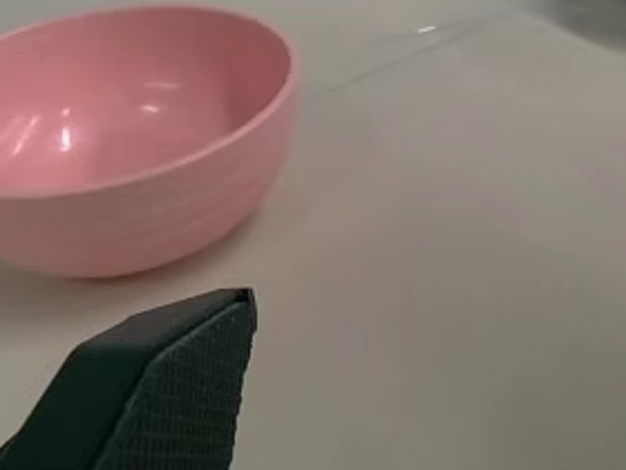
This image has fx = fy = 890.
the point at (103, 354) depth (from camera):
8 cm
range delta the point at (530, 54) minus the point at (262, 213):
7 cm
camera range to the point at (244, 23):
33 cm
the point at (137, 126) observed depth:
35 cm
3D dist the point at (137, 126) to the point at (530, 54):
18 cm
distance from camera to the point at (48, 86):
35 cm
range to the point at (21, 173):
34 cm
